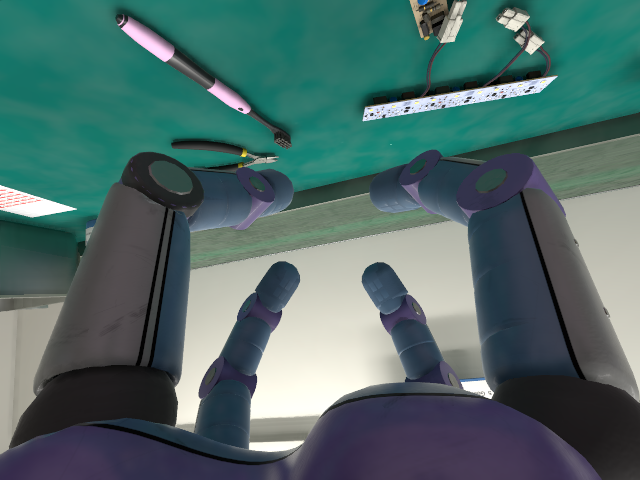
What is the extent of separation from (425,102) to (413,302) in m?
0.21

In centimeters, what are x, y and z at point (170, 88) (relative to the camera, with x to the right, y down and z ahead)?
(-12.2, -12.4, 23.9)

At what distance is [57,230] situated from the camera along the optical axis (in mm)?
513

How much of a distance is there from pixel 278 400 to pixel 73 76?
1069 mm

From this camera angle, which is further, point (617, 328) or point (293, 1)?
point (617, 328)

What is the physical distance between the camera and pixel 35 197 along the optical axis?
0.39 m

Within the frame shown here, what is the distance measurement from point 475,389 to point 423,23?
0.92m

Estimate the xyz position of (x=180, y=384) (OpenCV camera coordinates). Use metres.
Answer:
(-0.539, 0.558, 1.131)

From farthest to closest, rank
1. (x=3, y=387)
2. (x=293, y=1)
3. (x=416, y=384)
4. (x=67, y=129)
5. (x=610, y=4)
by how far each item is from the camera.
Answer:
(x=3, y=387) > (x=67, y=129) > (x=610, y=4) > (x=293, y=1) > (x=416, y=384)

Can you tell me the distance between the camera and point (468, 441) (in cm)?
2.6

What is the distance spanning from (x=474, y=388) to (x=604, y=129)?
70.9 centimetres

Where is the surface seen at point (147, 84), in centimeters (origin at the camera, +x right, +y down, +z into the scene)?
(-13.7, -12.3, 23.2)

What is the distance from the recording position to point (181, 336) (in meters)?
0.06

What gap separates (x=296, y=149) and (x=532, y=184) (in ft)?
1.04

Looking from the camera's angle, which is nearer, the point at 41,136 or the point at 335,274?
the point at 41,136

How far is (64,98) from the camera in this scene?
0.23m

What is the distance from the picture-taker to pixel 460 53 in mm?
249

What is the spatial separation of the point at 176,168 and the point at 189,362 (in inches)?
49.10

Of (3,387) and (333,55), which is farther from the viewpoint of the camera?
(3,387)

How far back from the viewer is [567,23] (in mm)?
234

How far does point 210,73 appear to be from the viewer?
0.23 meters

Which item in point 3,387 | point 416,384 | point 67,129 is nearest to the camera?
point 416,384

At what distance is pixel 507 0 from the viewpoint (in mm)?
206
